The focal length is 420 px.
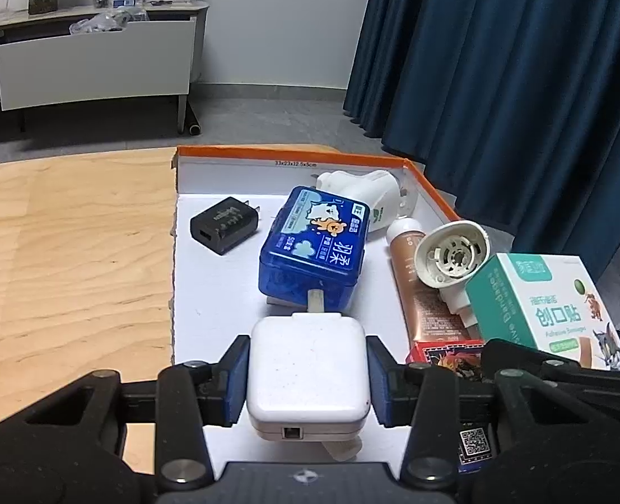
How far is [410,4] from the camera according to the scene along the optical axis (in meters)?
1.315

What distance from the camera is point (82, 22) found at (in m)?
0.964

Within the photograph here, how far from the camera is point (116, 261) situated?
296mm

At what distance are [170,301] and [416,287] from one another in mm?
176

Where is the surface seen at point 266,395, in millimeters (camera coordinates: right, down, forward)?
(-13, 45, 125)

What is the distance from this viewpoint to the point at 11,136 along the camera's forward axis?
1.183 meters

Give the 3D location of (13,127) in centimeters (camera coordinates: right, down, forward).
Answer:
(-111.6, -46.7, 123.5)

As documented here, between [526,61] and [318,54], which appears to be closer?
[526,61]

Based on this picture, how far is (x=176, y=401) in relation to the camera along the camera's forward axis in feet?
0.276

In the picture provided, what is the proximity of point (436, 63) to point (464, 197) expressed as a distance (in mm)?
496

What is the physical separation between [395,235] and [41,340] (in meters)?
0.275

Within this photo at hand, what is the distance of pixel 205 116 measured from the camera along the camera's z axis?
5.007ft

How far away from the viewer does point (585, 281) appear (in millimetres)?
188

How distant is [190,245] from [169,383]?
0.243 meters

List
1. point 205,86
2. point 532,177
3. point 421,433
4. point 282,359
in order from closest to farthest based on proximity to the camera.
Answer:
point 421,433, point 282,359, point 532,177, point 205,86

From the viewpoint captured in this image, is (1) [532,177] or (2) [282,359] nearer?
(2) [282,359]

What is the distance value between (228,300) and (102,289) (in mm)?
92

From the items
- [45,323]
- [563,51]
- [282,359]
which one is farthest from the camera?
[563,51]

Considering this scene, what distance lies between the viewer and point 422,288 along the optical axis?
29.8 centimetres

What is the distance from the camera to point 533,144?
105.7cm

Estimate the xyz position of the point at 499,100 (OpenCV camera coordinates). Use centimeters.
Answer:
(54.8, -43.7, 106.4)
